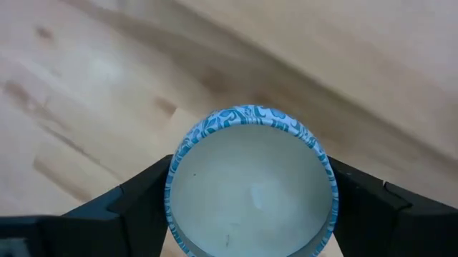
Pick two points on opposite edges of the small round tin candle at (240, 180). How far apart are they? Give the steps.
Physical size ≈ 5.8 cm
Edge pixels: (166, 180), (335, 180)
Size in pixels = 335 - 166 = 169 px
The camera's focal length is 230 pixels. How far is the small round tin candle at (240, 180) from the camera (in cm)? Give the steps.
Depth = focal length * physical size / size in pixels = 230 * 5.8 / 169 = 7.9 cm
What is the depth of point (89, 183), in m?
0.223
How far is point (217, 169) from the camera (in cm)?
8.1
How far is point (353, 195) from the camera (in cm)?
7.6
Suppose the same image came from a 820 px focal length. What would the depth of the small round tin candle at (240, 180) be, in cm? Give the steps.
Depth = focal length * physical size / size in pixels = 820 * 5.8 / 169 = 28.1 cm
